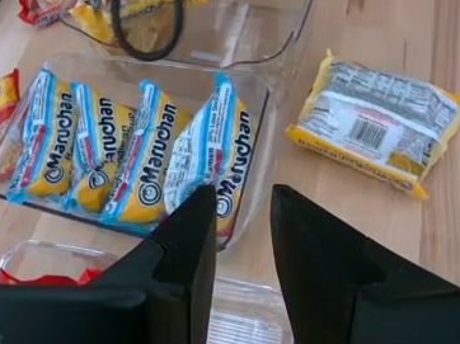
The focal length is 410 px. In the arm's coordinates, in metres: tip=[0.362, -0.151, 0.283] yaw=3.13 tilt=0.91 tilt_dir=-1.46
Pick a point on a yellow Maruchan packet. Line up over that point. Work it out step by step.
Yellow Maruchan packet: pixel (379, 118)
Going straight down, the gripper lands at: (270, 324)
Offset right in the image ≈ 0.115 m
Offset up in the image ≈ 0.164 m
Image right, in the arm's axes = (cos(yaw), sin(yaw)) = (cos(3.13), sin(3.13)) = (-1.000, 0.012)
Image up, in the arm's axes = (-sin(yaw), cos(yaw)) = (-0.012, -1.000)
Move = offset right × image right + offset up × image up = 0.115 × (-1.000, 0.012) + 0.164 × (-0.012, -1.000) = (-0.117, -0.163) m
Goal = tip + move = (0.362, -0.151) + (-0.117, -0.163) = (0.245, -0.314) m
Distance to move = √((-0.117)² + (-0.163)²) = 0.201 m
Lined up to begin with (within 0.02 m)? 0.201 ≥ 0.02, so no
